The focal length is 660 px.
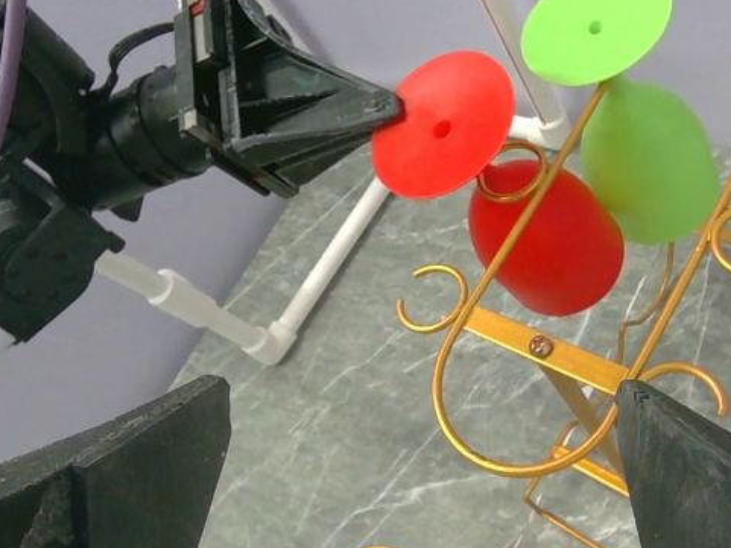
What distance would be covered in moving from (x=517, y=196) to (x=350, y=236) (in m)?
0.502

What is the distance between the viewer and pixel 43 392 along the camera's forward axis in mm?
804

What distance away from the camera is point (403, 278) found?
2.492 feet

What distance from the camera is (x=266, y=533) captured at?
684 millimetres

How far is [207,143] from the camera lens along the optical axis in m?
0.337

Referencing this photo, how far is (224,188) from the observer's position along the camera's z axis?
89.9 centimetres

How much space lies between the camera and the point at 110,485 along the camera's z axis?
101 mm

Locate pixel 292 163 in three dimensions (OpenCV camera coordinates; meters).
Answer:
(-0.036, -0.057, 0.351)

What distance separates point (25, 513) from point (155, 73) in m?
0.326

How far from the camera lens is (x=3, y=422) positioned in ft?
2.567

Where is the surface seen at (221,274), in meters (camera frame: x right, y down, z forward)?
(-0.191, 0.001, 0.921)

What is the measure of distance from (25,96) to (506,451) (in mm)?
457

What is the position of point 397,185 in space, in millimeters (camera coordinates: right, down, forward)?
(16, -40, 308)

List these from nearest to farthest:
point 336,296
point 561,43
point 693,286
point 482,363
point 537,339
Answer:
point 537,339 < point 561,43 < point 693,286 < point 482,363 < point 336,296

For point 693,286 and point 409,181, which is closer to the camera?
point 409,181

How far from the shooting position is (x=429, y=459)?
629 mm

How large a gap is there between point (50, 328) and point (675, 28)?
2.376ft

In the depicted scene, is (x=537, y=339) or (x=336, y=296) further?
(x=336, y=296)

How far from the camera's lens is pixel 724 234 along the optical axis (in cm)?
57.0

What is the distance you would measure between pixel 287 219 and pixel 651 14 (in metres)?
0.658

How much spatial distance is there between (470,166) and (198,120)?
0.430 feet

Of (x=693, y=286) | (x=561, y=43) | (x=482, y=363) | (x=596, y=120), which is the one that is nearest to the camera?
(x=561, y=43)
